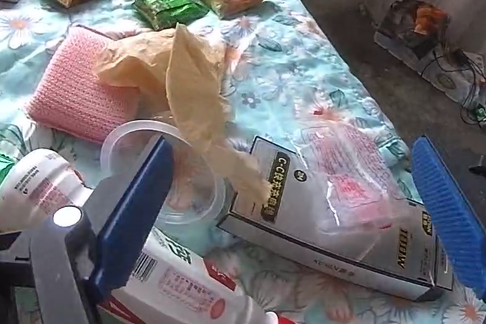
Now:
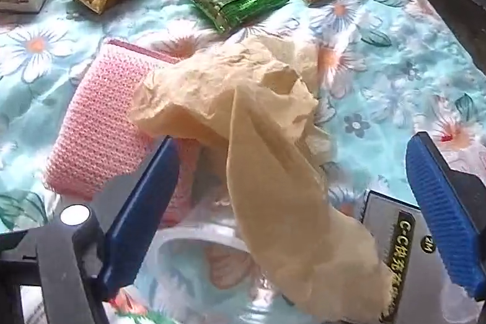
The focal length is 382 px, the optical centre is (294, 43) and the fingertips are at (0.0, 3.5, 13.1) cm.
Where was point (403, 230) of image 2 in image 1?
[281, 163]
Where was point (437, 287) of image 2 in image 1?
[309, 205]
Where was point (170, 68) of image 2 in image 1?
[126, 39]
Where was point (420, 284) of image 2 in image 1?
[295, 200]
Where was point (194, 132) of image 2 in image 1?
[139, 81]
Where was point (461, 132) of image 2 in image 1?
[332, 114]
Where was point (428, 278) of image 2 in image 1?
[301, 198]
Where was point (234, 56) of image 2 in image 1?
[169, 34]
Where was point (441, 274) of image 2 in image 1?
[313, 198]
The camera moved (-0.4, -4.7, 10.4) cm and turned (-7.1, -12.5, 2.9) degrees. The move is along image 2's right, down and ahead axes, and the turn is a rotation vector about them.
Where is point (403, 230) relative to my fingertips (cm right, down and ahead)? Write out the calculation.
Same point in image 1: (281, 163)
Lens distortion: too large to triangulate
Estimated depth ≈ 18.5 cm
Right of the camera ≈ 6.0 cm
Down from the camera ≈ 10.2 cm
From the fingertips = (right, down, depth) − fingertips = (6.0, 10.2, 18.5) − (0.0, 3.5, 13.1) = (6.0, 6.7, 5.4) cm
Between the fingers? no
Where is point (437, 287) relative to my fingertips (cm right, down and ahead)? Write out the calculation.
Same point in image 1: (309, 205)
Lens distortion: too large to triangulate
Estimated depth ≈ 16.3 cm
Right of the camera ≈ 7.6 cm
Down from the camera ≈ 13.1 cm
From the fingertips = (right, down, depth) − fingertips = (7.6, 13.1, 16.3) − (0.0, 3.5, 13.1) = (7.6, 9.6, 3.2) cm
Between the fingers? no
